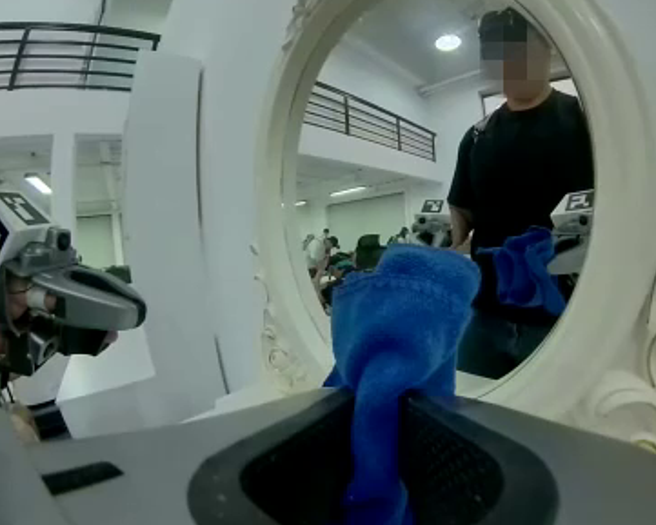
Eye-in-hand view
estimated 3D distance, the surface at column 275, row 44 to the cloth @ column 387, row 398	68.3 cm
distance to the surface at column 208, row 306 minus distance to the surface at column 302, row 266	51.6 cm
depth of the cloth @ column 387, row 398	9.4 cm
